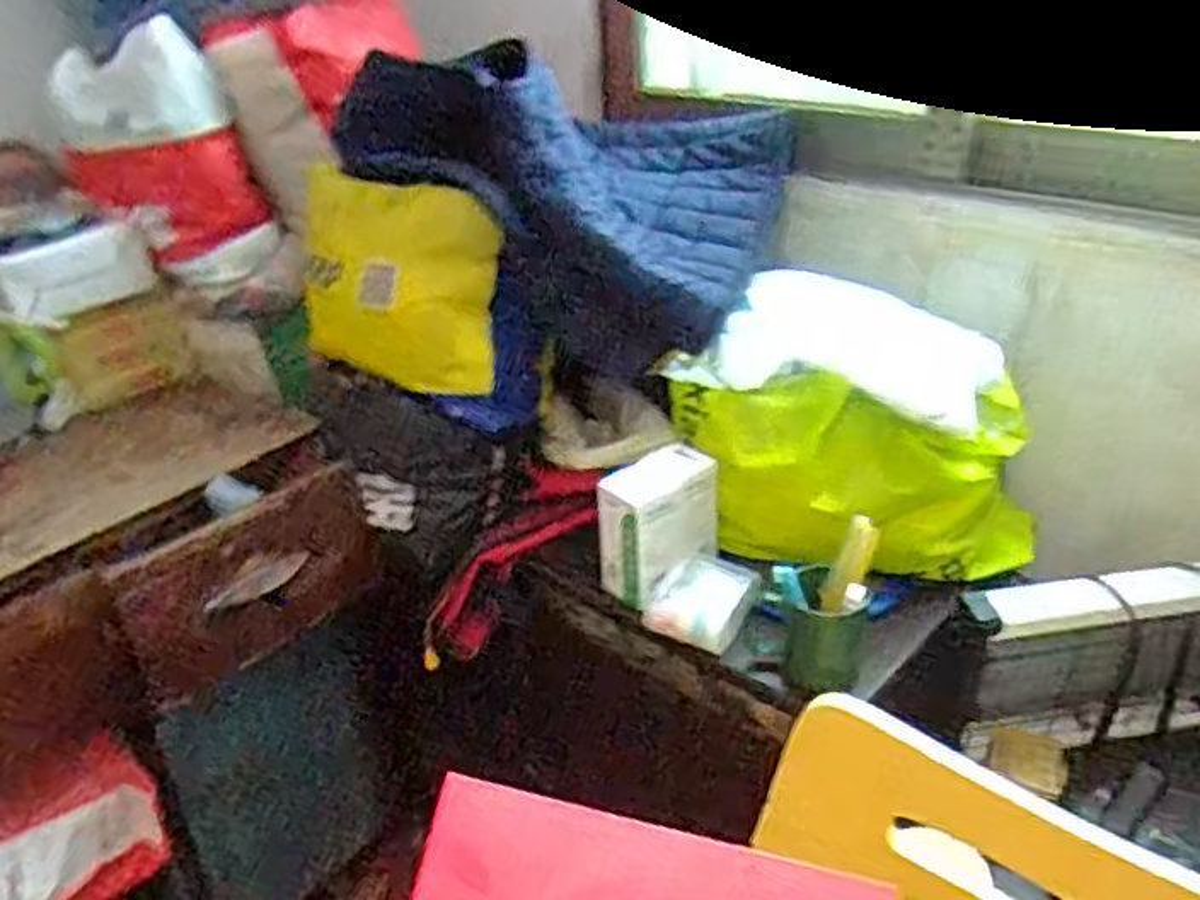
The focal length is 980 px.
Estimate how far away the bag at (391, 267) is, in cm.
119.3
